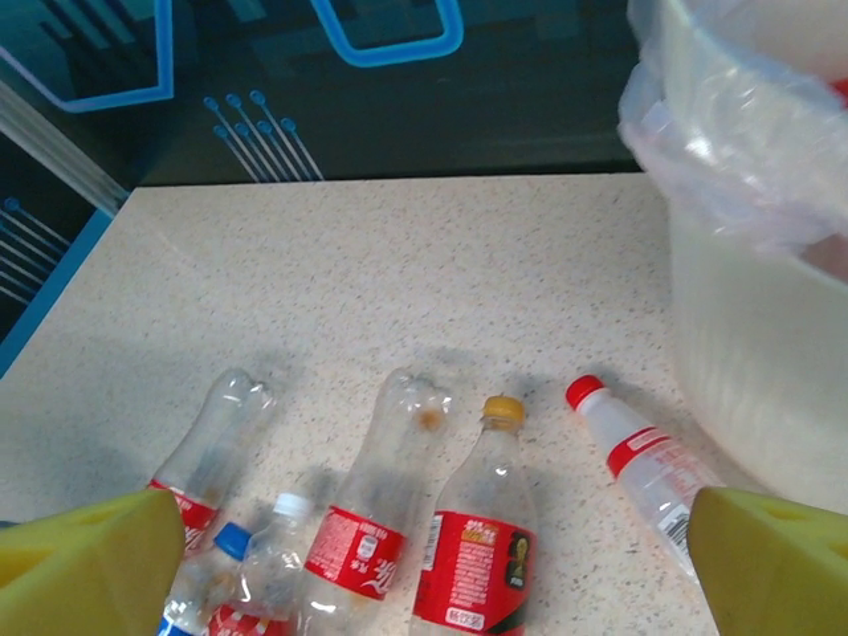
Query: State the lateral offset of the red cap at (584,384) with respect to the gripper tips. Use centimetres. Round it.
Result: Close to 12 cm right.
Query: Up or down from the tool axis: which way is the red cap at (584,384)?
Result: You'd move down.
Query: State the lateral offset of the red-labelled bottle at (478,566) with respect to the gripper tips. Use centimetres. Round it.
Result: Close to 3 cm right.
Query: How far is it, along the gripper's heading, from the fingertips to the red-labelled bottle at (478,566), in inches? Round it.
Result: 6 in or so.
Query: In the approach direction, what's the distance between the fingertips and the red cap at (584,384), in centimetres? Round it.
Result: Approx. 26 cm.
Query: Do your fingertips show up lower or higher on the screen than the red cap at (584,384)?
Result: In the photo, the fingertips appear lower than the red cap at (584,384).
